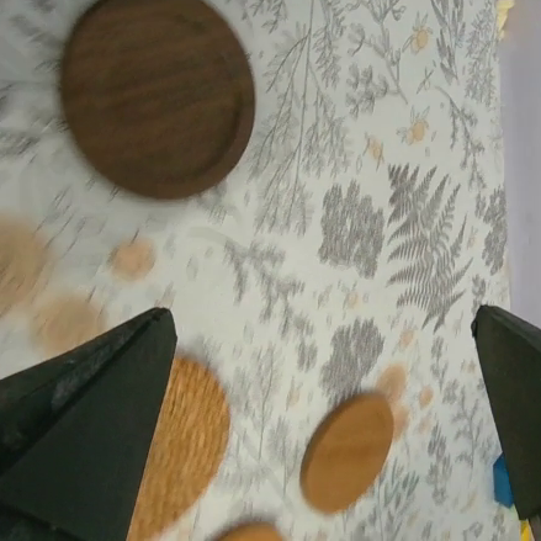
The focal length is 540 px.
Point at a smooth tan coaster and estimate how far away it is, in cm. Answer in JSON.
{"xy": [353, 439], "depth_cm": 37.6}
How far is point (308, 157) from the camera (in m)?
0.297
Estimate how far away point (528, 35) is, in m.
0.402
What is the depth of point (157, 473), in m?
0.267
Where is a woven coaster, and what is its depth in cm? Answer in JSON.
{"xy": [185, 455], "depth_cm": 27.7}
